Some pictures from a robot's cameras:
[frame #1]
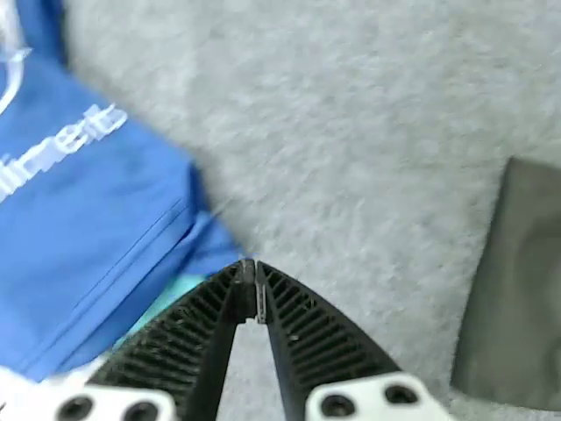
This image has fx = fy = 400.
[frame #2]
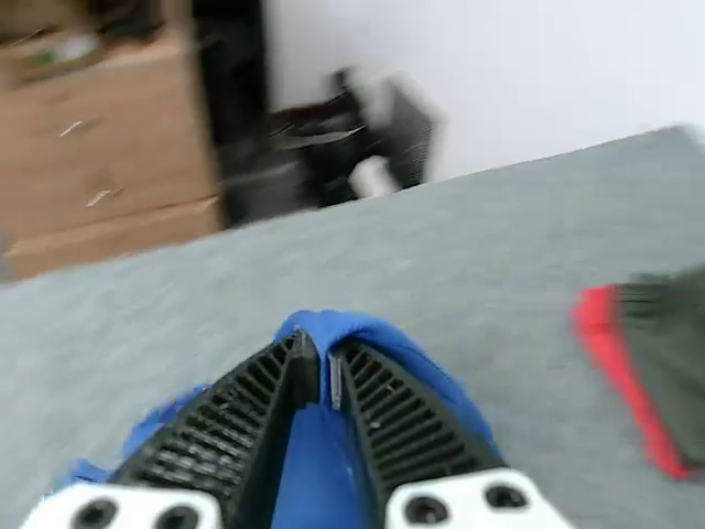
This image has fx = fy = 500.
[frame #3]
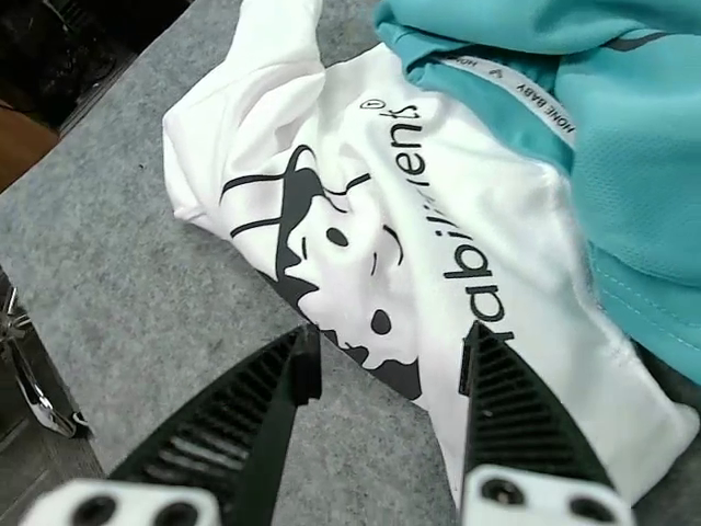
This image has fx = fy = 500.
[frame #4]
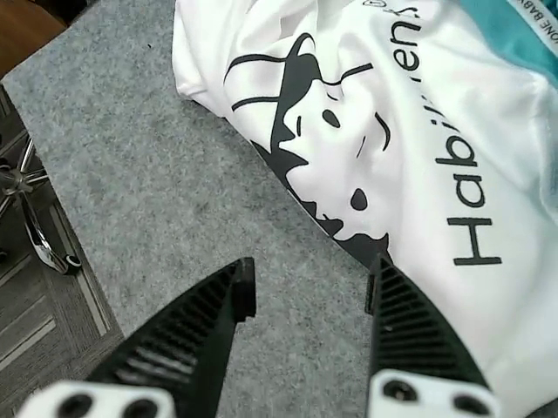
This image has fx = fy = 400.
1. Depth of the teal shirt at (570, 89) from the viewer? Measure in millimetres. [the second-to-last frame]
178
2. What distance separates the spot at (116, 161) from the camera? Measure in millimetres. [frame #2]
1350
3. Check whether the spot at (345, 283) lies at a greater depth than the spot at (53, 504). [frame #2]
Yes
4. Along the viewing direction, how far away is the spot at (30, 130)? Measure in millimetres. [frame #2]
1220
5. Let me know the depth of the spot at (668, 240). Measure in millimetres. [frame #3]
145
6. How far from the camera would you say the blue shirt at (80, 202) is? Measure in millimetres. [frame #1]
217
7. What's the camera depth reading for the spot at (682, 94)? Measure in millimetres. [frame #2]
661
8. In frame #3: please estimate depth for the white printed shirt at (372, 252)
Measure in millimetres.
188
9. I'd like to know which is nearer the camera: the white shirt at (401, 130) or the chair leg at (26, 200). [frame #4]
white shirt
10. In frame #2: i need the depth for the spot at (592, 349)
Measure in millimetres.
470
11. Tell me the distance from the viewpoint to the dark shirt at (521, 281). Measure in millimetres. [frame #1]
275
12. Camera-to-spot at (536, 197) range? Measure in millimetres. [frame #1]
271
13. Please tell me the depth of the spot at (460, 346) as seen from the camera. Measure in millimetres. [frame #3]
153
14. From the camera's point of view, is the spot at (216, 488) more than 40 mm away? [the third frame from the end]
Yes
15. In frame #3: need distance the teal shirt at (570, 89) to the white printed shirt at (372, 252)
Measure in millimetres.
91
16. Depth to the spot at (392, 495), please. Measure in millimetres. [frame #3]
206
